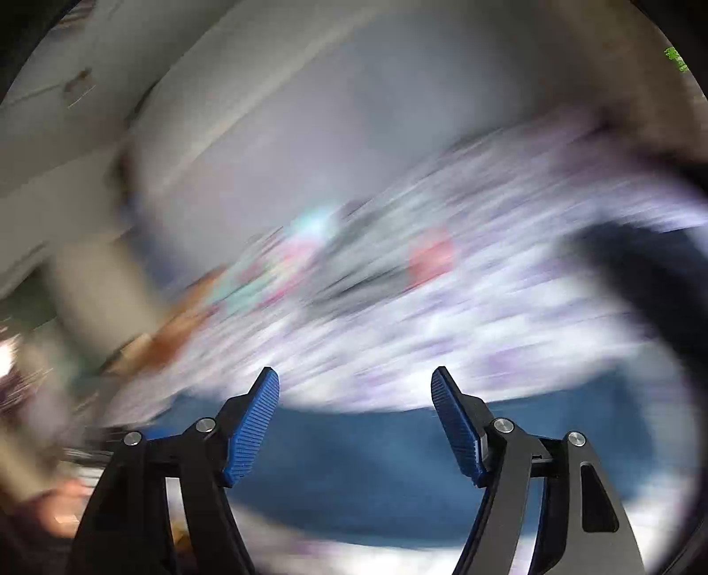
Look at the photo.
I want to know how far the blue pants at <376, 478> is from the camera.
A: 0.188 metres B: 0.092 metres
A

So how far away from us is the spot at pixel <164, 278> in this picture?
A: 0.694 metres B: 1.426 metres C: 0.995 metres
B

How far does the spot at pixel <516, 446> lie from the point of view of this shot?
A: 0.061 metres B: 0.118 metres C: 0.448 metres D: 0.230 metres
A

